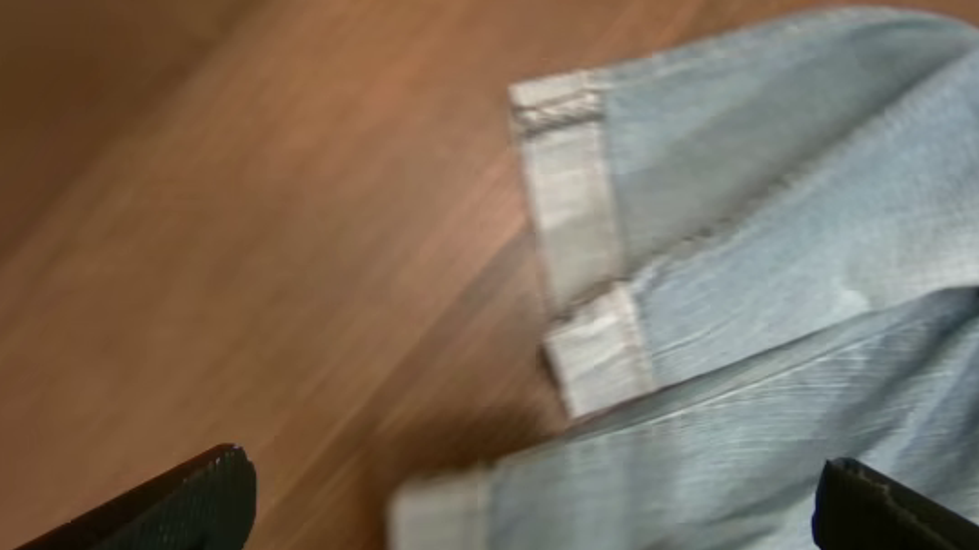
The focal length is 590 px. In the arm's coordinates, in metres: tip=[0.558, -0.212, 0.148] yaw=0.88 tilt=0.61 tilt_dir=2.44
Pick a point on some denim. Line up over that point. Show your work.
Denim: at (823, 202)
Spot straight below the gripper: (531, 406)
Gap right in the picture ≈ 0.127 m
Gap up in the picture ≈ 0.088 m
Picture right, in the arm's axes = (cos(yaw), sin(yaw)) = (cos(0.88), sin(0.88)) = (0.637, 0.771)
Picture up, in the arm's axes = (-sin(yaw), cos(yaw)) = (-0.771, 0.637)
Move = gap right * picture right + gap up * picture up = 0.127 * (0.637, 0.771) + 0.088 * (-0.771, 0.637) = (0.013, 0.154) m
New position = tip + move = (0.558, -0.212) + (0.013, 0.154) = (0.571, -0.058) m
Length of the move = sqrt(0.013^2 + 0.154^2) = 0.155 m
Lined up before the move (within 0.02 m)? 0.155 >= 0.02, so no
